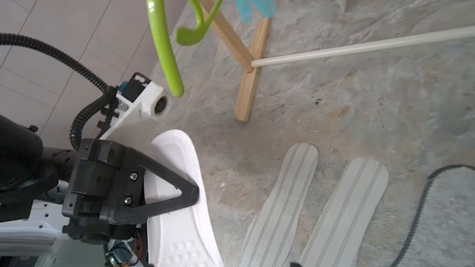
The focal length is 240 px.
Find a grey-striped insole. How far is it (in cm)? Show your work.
Location: (279, 206)
Opposite edges: (262, 208), (298, 220)
Apparent size = √((298 - 262)² + (220 - 208)²) = 38 px
Actual size ≈ 5.8 cm
Distance from the camera = focal length × actual size / apparent size = 240 × 5.8 / 38 = 36.6 cm
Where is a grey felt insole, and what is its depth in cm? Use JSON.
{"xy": [445, 244], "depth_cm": 26.4}
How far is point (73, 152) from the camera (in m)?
0.245
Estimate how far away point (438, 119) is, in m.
0.302
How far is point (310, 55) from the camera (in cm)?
43.0
